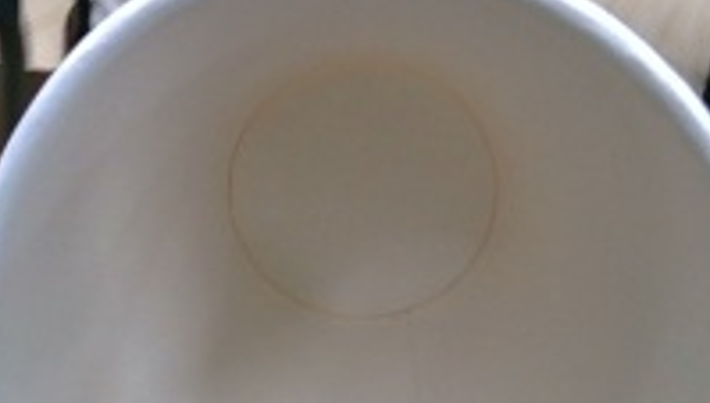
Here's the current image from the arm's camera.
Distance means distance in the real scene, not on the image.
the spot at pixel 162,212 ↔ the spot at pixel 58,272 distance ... 2 cm
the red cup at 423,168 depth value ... not found
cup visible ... true
